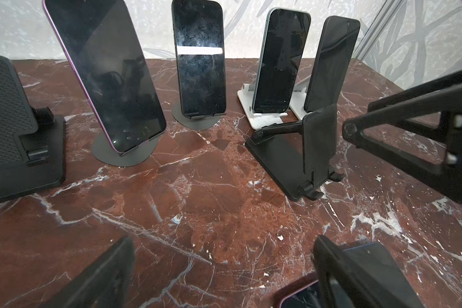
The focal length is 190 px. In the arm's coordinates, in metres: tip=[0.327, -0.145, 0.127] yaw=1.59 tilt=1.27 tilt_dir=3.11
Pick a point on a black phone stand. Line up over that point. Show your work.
Black phone stand: at (11, 136)
Where the gripper would land: (203, 291)
Offset right in the picture ≈ -0.198 m
Offset up in the picture ≈ 0.099 m
Picture right, in the arm's axes = (cos(yaw), sin(yaw)) = (cos(1.59), sin(1.59)) = (-0.019, 1.000)
Picture up, in the arm's axes = (-sin(yaw), cos(yaw)) = (-1.000, -0.019)
Move = offset right × picture right + offset up × picture up = -0.198 × (-0.019, 1.000) + 0.099 × (-1.000, -0.019) = (-0.095, -0.200) m
Goal = tip + move = (0.327, -0.145) + (-0.095, -0.200) = (0.232, -0.345) m
Distance to move = √((-0.095)² + (-0.200)²) = 0.221 m
Already lined up (within 0.02 m)? 0.221 ≥ 0.02, so no
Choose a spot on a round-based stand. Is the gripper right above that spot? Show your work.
Round-based stand: at (136, 155)
Where the gripper would land: (203, 291)
Offset right in the picture ≈ -0.102 m
Offset up in the picture ≈ 0.138 m
Picture right, in the arm's axes = (cos(yaw), sin(yaw)) = (cos(1.59), sin(1.59)) = (-0.019, 1.000)
Picture up, in the arm's axes = (-sin(yaw), cos(yaw)) = (-1.000, -0.019)
Move = offset right × picture right + offset up × picture up = -0.102 × (-0.019, 1.000) + 0.138 × (-1.000, -0.019) = (-0.136, -0.105) m
Goal = tip + move = (0.327, -0.145) + (-0.136, -0.105) = (0.191, -0.250) m
Distance to move = √((-0.136)² + (-0.105)²) = 0.172 m
Lined up (within 0.02 m)? 0.172 ≥ 0.02, so no
